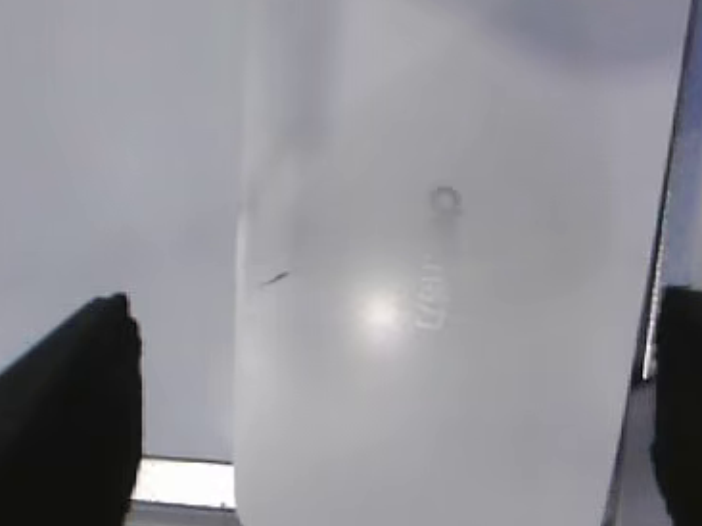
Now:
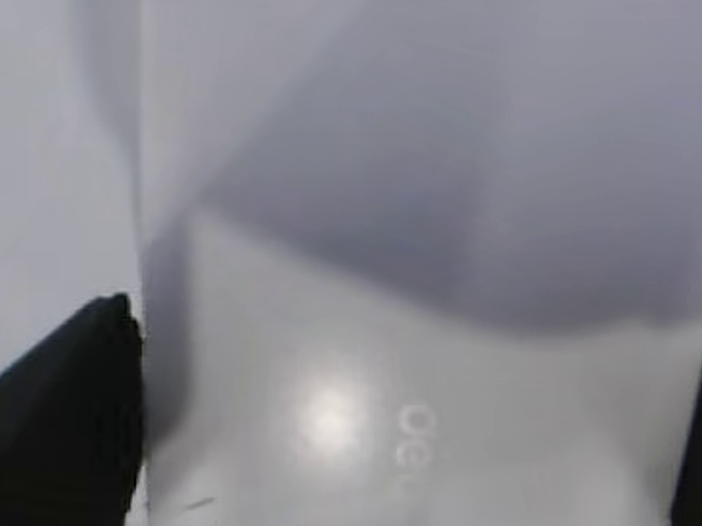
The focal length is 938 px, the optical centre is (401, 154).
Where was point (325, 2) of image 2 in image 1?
out of view
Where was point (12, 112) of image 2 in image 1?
[131, 13]
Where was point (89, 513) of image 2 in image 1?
on the gripper
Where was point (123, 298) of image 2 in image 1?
on the gripper
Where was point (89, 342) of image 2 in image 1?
on the gripper
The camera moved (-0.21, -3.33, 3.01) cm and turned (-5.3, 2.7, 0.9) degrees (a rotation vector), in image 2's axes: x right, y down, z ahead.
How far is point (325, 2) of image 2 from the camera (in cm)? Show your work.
In image 1: out of view, so can't triangulate
Depth by eye ≈ 9.2 cm
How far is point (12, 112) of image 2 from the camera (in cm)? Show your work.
In image 1: (131, 13)
Lens distortion: small
With the camera's turn undone = (131, 13) rotated by (5.3, -2.7, -0.9) degrees = (74, -75)
Parallax in y = -75 - 112 = -187 px
Pixels from centre = -75 - 154 = -229 px
Depth = (focal length × move down - pixels from centre × move ahead) / parallax = (938 × (-3.33) - (-229) × 3.01) / (-187) = (-3123.54 - (-689.29)) / (-187) = -2434.25 / (-187) = 13.0 cm
